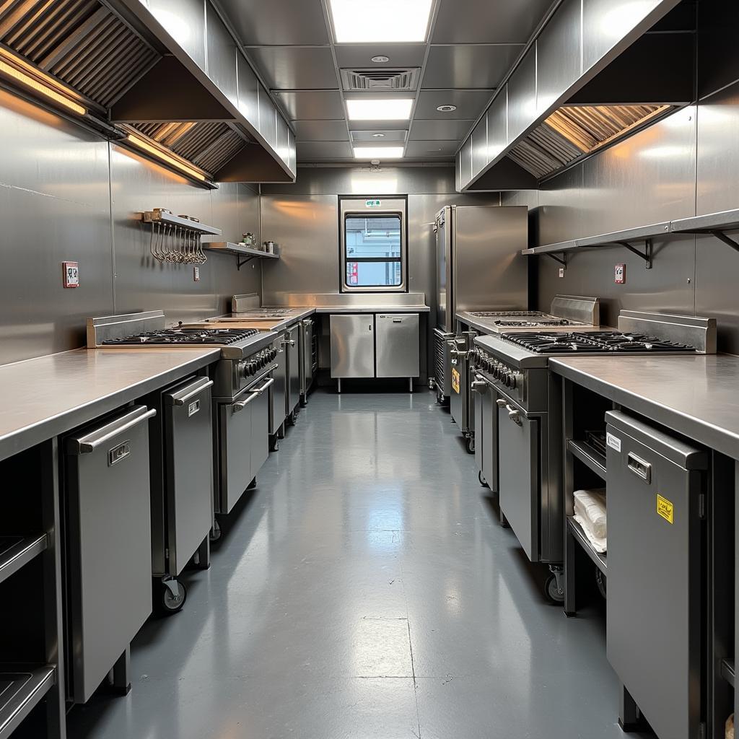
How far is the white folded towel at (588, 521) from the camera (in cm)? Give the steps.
Edge pixels: (597, 490), (597, 552)
Physical span ≈ 19.7 cm
Span in pixels = 552 - 490 = 62 px
Focal length ≈ 720 px
Distance from the camera = focal length · physical span / span in pixels = 720 · 19.7 / 62 = 228.8 cm
